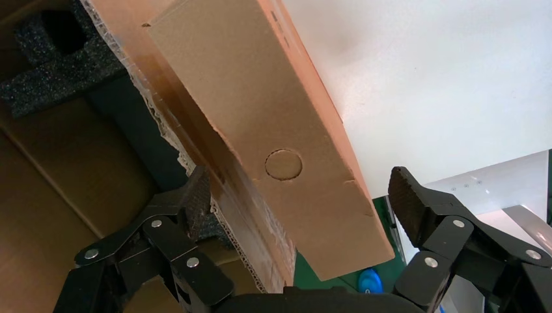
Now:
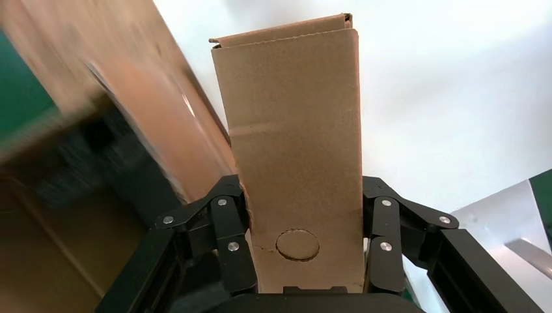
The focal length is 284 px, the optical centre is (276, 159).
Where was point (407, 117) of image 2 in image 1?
[448, 53]
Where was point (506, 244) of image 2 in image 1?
[504, 209]
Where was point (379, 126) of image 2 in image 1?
[412, 60]
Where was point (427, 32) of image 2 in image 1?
out of view
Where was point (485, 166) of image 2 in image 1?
[523, 125]
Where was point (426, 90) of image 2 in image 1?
[482, 19]
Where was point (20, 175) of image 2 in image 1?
out of view
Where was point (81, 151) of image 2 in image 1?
[43, 46]
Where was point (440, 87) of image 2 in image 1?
[501, 17]
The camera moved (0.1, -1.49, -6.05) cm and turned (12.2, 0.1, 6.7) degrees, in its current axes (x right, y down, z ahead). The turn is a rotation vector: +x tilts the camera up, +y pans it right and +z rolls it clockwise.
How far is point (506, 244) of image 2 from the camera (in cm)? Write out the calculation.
Same point in image 1: (504, 209)
Lens distortion: small
Corrected for the turn = (504, 209) rotated by (-12.2, -0.1, -6.7) degrees = (523, 245)
Disparity in x = 523 − 506 = 17 px
Pixels from centre = 523 − 276 = 247 px
Depth = (focal length × move right − pixels from centre × move ahead) ÷ disparity = (284 × 0.1 − 247 × (-6.05)) ÷ 17 = (28.4 − (-1494.35)) ÷ 17 = 1522.75 ÷ 17 = 89.6 cm
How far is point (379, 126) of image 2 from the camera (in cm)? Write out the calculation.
Same point in image 1: (412, 60)
Lens distortion: small
Corrected for the turn = (412, 60) rotated by (-12.2, -0.1, -6.7) degrees = (396, 110)
Disparity in x = 396 − 379 = 17 px
Pixels from centre = 396 − 276 = 120 px
Depth = (focal length × move right − pixels from centre × move ahead) ÷ disparity = (284 × 0.1 − 120 × (-6.05)) ÷ 17 = (28.4 − (-726)) ÷ 17 = 754.4 ÷ 17 = 44.4 cm
